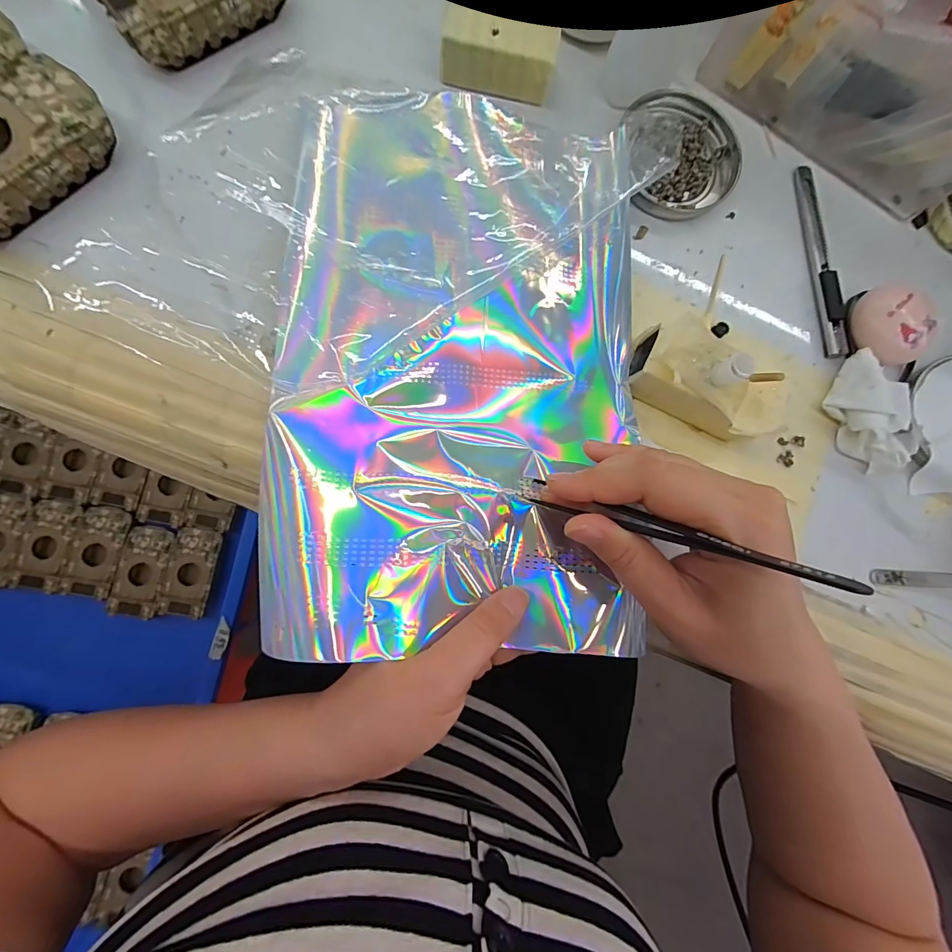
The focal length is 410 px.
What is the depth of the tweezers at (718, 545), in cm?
16.4
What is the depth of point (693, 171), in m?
0.25
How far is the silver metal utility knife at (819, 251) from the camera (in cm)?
26.0
